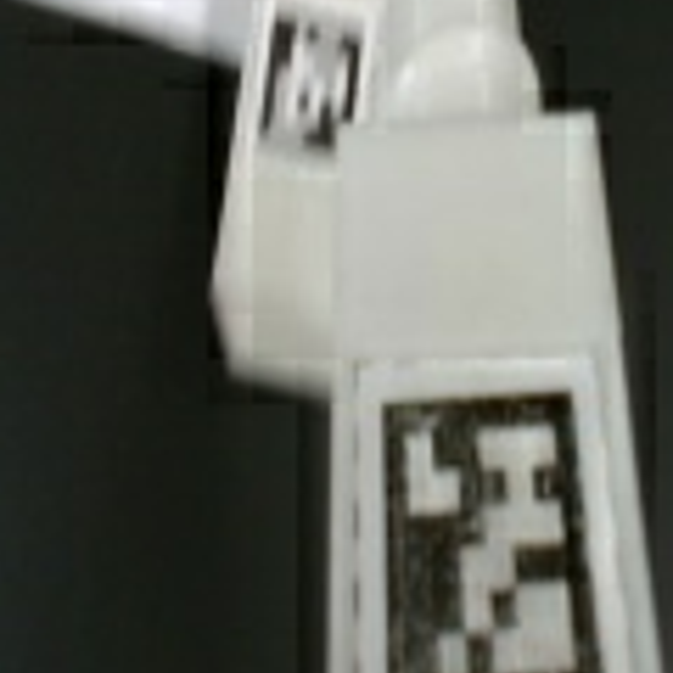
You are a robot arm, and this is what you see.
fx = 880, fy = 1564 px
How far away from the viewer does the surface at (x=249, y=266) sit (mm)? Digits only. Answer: 191
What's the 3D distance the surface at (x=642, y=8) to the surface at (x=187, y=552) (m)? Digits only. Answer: 0.140
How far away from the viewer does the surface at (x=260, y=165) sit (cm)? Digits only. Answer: 18.8
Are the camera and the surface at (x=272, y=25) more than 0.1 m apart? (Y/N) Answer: Y
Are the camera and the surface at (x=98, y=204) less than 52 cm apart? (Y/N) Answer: Y
